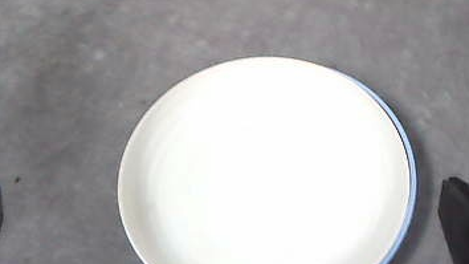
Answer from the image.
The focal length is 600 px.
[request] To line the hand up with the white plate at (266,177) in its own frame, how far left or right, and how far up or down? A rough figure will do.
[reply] 1 inch right, 7 inches down.
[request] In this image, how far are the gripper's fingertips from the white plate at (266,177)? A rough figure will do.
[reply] About 13 inches.
